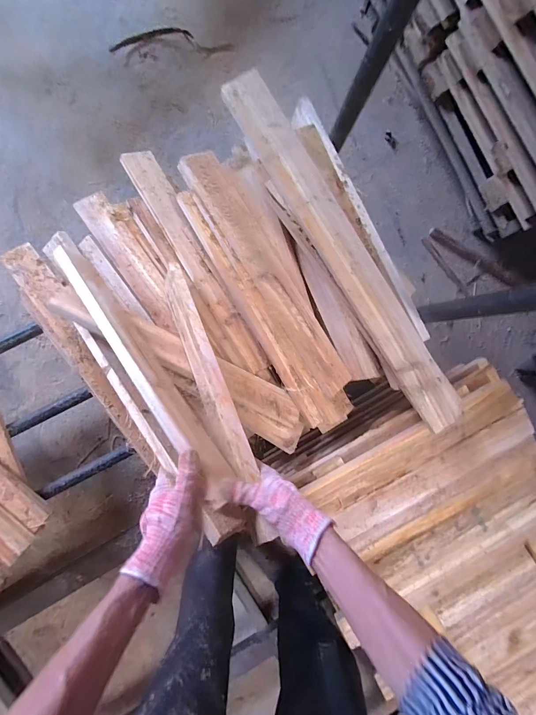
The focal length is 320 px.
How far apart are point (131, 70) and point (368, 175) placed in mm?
775

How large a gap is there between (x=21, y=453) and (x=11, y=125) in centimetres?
92.0

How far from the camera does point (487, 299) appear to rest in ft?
1.40

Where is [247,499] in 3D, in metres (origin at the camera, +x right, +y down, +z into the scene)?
(-0.027, 0.181, 0.406)

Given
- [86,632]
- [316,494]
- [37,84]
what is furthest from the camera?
[37,84]

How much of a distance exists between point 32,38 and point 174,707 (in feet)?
5.13

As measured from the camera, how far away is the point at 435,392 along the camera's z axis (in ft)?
1.73

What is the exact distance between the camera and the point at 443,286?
1.05 m

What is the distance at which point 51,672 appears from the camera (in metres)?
0.28

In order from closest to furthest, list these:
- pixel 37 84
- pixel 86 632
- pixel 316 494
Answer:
1. pixel 86 632
2. pixel 316 494
3. pixel 37 84

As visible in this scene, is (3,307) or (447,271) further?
(447,271)

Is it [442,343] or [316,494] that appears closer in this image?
[316,494]

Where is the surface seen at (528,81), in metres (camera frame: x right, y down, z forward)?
(0.610, -0.646, 0.744)

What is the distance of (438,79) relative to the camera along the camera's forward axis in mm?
892

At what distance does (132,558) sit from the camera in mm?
347

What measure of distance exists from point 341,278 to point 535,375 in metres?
0.94

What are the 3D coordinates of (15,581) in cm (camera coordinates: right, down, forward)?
(-73.4, 64.9, 92.4)

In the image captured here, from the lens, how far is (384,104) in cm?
99.2

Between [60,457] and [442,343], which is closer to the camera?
[60,457]

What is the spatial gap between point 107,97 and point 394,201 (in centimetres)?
93.8

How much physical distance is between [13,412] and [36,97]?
2.970 ft

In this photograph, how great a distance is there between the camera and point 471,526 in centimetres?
61.4

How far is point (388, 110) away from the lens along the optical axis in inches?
39.39
